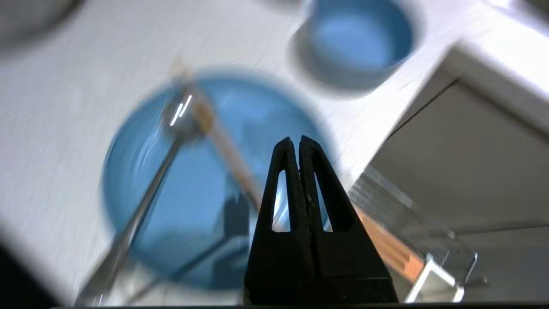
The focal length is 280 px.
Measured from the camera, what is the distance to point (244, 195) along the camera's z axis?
0.26m

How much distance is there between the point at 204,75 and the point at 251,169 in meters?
0.11

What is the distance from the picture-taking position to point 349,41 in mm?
317

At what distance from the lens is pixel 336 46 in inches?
12.39

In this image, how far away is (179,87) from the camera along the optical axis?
0.29 meters

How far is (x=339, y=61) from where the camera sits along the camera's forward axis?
0.985 ft

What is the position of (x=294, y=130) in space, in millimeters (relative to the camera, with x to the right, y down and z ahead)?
(20, -26, 278)

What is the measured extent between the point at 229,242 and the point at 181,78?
0.597 feet

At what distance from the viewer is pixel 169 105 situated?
284mm

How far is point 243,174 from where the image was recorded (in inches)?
10.52

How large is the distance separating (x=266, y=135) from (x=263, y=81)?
70 mm

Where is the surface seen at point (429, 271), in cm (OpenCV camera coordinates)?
(30.3, 22.3, 53.8)

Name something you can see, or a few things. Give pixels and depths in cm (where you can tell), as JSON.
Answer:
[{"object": "plate", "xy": [193, 206]}, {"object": "chopstick", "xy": [223, 141], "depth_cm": 27.7}, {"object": "long silver spoon", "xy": [146, 201]}]

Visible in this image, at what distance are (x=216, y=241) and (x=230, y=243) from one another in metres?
0.01

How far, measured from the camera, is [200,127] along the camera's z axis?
0.28m
